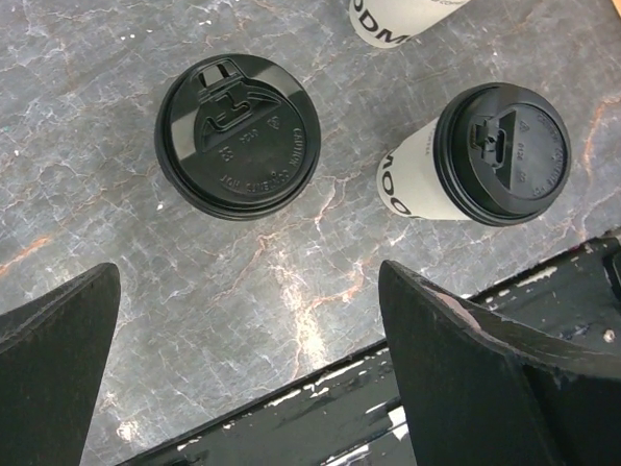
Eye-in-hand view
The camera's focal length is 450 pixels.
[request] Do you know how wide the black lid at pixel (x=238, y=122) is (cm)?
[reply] 8.6 centimetres.
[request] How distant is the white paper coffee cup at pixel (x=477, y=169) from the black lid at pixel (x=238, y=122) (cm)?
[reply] 14.0 centimetres.
